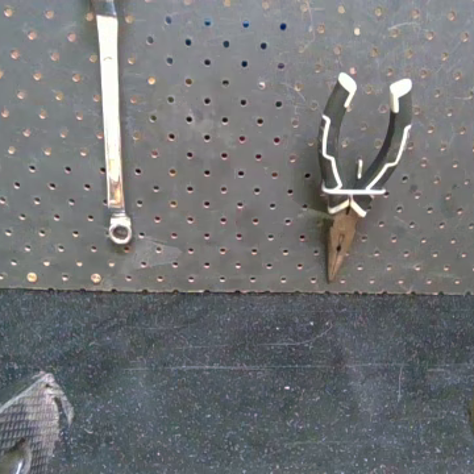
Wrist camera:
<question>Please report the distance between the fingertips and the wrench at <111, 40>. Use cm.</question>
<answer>About 26.3 cm</answer>
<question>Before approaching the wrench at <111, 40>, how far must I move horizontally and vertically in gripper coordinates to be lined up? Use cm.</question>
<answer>Left 10.8 cm, up 6.6 cm</answer>
